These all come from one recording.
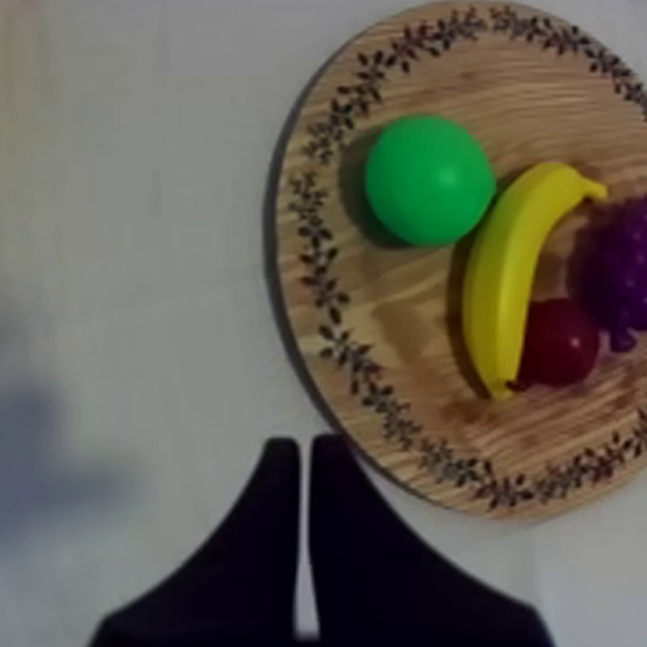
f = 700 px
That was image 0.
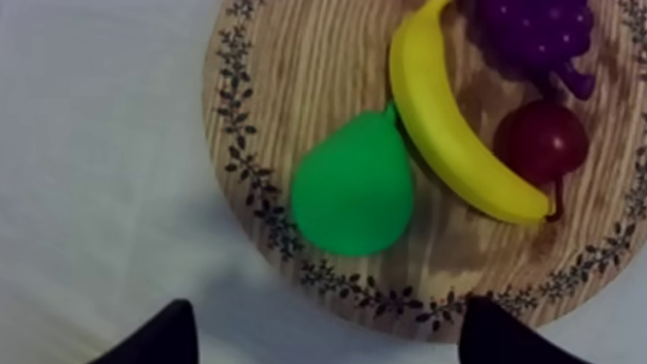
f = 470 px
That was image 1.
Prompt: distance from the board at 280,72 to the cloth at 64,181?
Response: 19.9 cm.

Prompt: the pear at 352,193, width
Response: 7.0 cm.

